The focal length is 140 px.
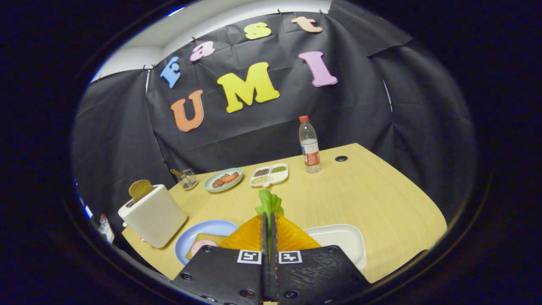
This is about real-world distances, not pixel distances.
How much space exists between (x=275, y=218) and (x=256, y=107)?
79.2cm

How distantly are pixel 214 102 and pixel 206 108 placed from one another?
0.081 m

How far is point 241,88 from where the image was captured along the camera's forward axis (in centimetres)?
76.0

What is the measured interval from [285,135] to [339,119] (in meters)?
0.367

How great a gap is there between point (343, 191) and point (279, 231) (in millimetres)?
319

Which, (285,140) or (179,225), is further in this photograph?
(285,140)

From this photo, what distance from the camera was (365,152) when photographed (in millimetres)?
555

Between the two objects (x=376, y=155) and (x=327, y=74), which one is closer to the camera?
(x=327, y=74)

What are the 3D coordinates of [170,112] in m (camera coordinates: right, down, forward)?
(-0.868, -0.406, 0.828)

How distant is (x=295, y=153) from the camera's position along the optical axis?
2.831 feet

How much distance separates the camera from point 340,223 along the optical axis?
23.4cm

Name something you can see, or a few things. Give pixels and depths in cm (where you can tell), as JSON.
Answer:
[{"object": "leafy greens", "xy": [269, 203]}, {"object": "white tray", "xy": [338, 241], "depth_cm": 18.0}, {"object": "wooden table", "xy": [360, 191], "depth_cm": 31.6}, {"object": "toaster", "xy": [154, 215]}, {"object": "blue plate", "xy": [185, 240], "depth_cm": 22.7}]

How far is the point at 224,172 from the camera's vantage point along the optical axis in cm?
71.4

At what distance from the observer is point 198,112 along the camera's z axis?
83.1cm

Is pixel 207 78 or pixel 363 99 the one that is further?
pixel 207 78

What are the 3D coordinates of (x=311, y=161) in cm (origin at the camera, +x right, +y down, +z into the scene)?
(13.4, 2.6, 49.1)

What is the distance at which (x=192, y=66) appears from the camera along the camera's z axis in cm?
69.8

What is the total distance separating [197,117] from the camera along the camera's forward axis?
2.760 ft
